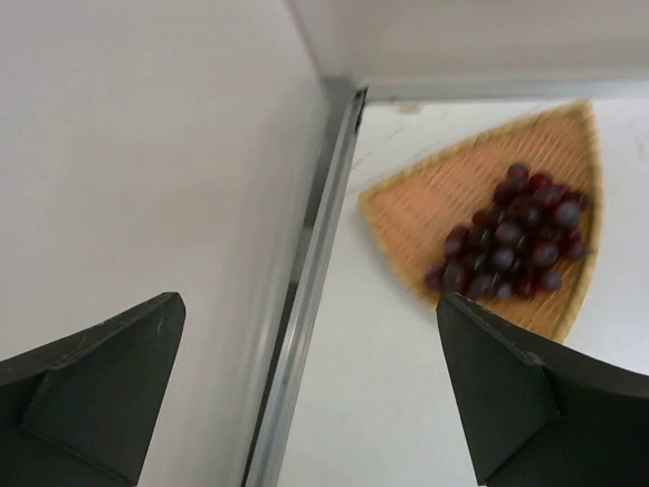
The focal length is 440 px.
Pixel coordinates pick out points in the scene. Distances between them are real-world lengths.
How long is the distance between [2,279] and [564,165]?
43.1 centimetres

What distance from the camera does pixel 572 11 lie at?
1.310 ft

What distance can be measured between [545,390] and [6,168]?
0.261 metres

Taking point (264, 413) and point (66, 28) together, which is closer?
point (66, 28)

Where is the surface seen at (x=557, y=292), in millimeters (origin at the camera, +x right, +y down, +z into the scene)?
(194, 40, 360)

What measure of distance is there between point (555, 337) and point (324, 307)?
0.216 m

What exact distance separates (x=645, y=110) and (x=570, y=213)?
18.6 cm

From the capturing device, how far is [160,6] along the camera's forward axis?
0.313m

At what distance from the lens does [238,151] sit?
1.398ft

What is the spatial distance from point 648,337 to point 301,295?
31.5 centimetres

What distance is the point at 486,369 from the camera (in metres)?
0.106

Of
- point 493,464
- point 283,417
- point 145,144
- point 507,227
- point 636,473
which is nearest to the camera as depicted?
point 636,473

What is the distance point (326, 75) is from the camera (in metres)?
0.562

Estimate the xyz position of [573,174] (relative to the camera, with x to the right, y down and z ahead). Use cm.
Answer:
(22.1, -6.1, 38.7)

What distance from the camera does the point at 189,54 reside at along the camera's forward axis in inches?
13.68

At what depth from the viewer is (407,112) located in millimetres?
522

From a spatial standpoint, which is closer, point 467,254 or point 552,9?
point 467,254

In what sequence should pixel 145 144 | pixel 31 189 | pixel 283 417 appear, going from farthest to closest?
1. pixel 283 417
2. pixel 145 144
3. pixel 31 189

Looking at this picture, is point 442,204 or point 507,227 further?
point 442,204

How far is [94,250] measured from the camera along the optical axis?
0.280 meters

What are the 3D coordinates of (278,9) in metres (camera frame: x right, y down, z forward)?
(-0.049, -0.250, 0.468)

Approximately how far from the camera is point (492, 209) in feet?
1.330

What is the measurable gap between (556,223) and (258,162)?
28.9 cm
